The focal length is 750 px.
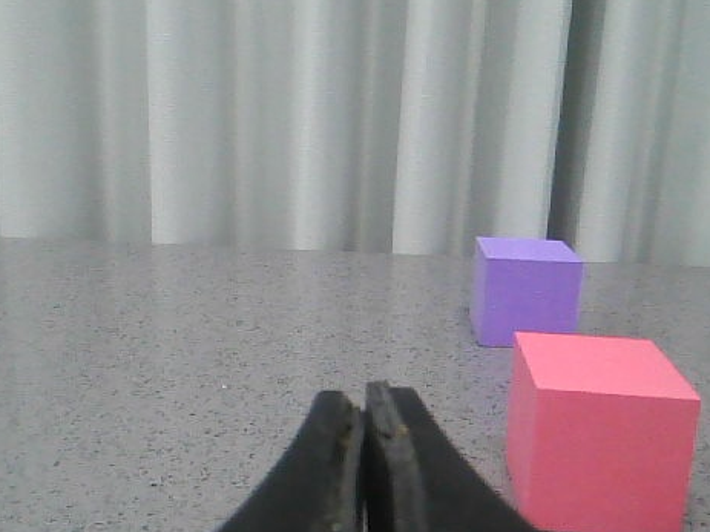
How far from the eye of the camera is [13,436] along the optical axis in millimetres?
359

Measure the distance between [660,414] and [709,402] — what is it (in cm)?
16.6

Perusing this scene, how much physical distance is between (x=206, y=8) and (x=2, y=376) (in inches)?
16.01

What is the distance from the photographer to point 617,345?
0.328 meters

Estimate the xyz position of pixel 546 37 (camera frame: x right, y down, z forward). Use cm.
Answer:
(17.1, -20.3, 67.2)

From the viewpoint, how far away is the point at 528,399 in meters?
0.302

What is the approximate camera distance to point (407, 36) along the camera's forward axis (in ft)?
2.226

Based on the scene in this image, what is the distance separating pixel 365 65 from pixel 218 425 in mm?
443

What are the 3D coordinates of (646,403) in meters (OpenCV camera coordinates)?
(0.108, 0.051, 0.279)

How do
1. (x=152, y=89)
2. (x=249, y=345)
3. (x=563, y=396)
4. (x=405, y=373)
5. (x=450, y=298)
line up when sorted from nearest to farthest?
(x=563, y=396) < (x=405, y=373) < (x=249, y=345) < (x=450, y=298) < (x=152, y=89)

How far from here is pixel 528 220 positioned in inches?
28.22

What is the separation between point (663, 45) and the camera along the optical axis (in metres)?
0.692

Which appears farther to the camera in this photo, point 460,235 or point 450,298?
point 460,235

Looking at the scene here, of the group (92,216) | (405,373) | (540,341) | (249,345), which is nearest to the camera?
(540,341)

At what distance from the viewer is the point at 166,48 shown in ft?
2.233

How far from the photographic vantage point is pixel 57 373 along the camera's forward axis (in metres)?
0.428

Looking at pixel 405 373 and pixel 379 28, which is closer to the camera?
pixel 405 373

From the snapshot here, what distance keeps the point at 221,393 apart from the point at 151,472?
0.085 m

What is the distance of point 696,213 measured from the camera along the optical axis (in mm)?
725

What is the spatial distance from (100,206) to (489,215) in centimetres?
39.1

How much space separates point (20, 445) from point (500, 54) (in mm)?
529

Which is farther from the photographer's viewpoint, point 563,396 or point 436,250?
point 436,250

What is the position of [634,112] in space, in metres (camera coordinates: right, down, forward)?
(0.257, -0.141, 0.695)
